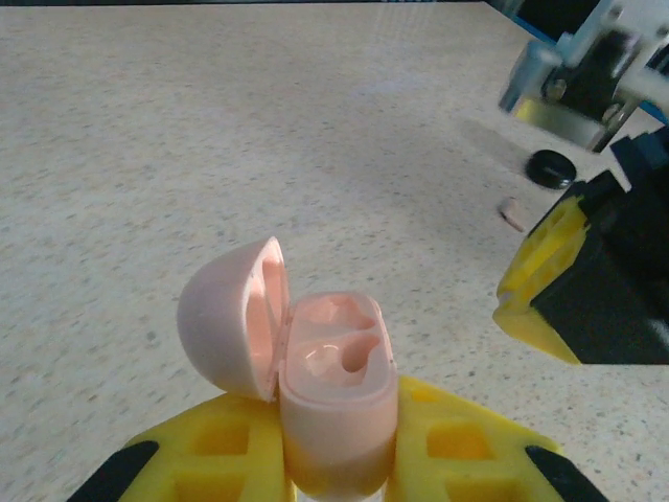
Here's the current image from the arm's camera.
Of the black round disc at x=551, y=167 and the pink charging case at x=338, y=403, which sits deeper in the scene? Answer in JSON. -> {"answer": "black round disc"}
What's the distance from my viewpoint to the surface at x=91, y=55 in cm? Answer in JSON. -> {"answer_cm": 38.2}
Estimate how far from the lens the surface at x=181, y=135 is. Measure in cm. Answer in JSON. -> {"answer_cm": 34.0}
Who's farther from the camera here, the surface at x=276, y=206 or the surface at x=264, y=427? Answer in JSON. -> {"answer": "surface at x=276, y=206"}
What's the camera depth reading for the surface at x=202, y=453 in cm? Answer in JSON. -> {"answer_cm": 6.7}
